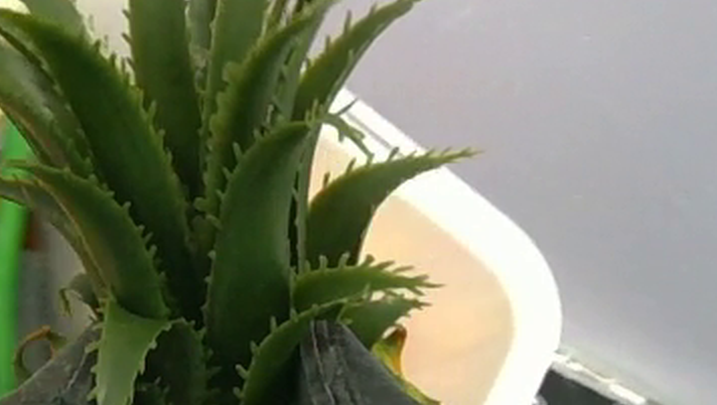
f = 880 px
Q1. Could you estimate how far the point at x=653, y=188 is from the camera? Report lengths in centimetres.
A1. ~45.0 centimetres

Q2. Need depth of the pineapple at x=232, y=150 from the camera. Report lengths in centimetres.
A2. ~12.0 centimetres

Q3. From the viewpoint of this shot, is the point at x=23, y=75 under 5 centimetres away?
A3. nope

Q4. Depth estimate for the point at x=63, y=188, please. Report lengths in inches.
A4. ~4.5 inches

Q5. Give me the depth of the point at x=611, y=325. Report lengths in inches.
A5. ~21.3 inches

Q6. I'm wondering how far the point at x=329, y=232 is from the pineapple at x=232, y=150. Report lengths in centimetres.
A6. ~2.7 centimetres

